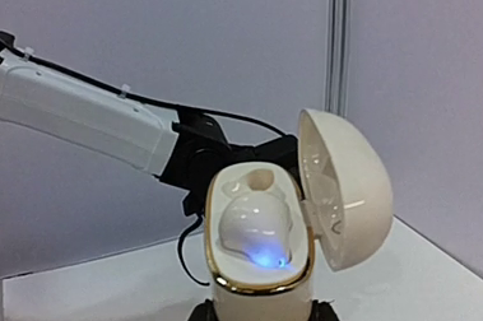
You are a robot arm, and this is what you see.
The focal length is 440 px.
If the white earbud at x=256, y=221 were stacked directly on top of the lid, which way would the white earbud at x=256, y=221 have to shift sideways in the image: left or right?
Answer: Right.
Seen by the camera, which item is not farther left, the white earbud at x=256, y=221 or the lid?
Answer: The lid.
